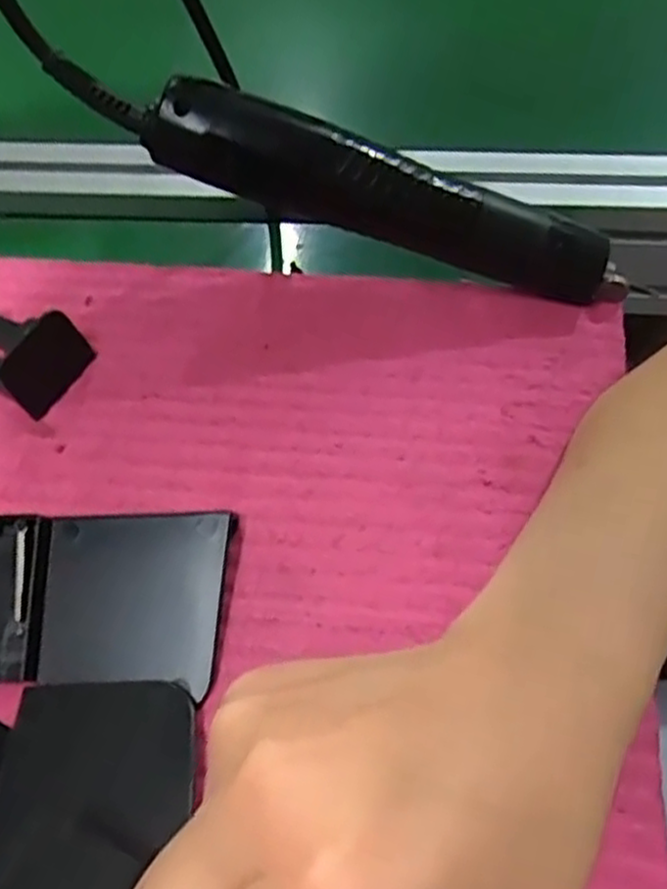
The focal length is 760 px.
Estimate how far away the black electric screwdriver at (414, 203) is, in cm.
31.6
